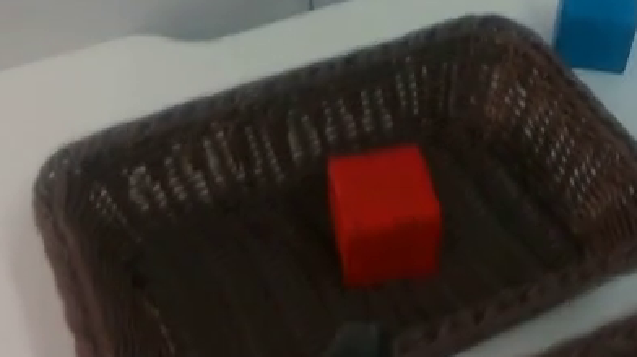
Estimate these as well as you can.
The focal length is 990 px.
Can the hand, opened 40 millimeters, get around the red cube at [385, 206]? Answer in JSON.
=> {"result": false}
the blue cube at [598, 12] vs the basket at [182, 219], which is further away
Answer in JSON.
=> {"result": "blue cube"}
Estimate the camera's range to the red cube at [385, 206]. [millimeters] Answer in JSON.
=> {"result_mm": 493}
